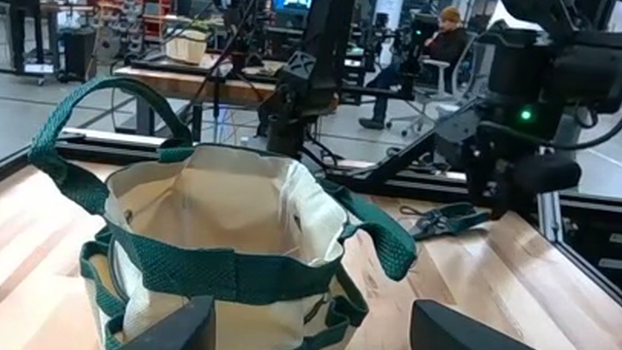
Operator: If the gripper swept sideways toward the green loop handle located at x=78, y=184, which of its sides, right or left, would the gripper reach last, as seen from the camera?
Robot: left
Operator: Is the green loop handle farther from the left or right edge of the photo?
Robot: right
